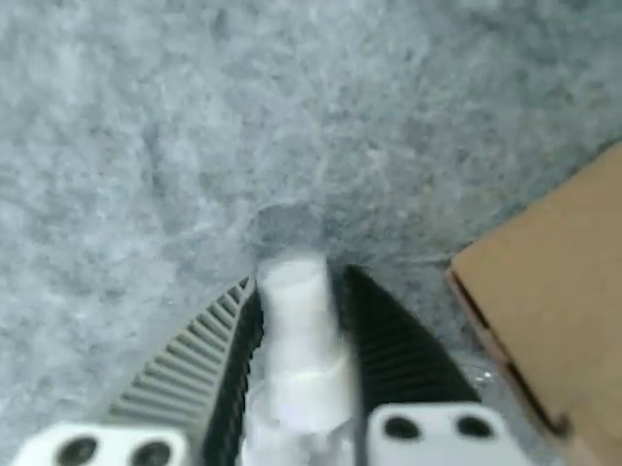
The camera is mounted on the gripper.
What's the as-the-crow-flies distance from the point at x=407, y=279 to the point at x=480, y=212? Use cm. Number only.
2.6
What's the as-the-crow-flies distance from the point at x=301, y=130 to the point at x=451, y=376? Use cm. Number only.
6.5
What's the as-the-crow-flies distance from the point at x=464, y=359 to the point at x=579, y=102? Use cm. Number only.
7.7
How far from the camera would you say the point at x=480, y=212 is? Use cm. Number only.
11.2
For the point at x=451, y=376 and the point at x=407, y=279, whose distance to the camera is larger?
point at x=407, y=279
Give the range difference of the point at x=464, y=359 relative to the point at x=579, y=102. Use cm. Number only.
3.3
Can you tell how far the point at x=301, y=130 is from the camera? Use cm. Number only.
10.6
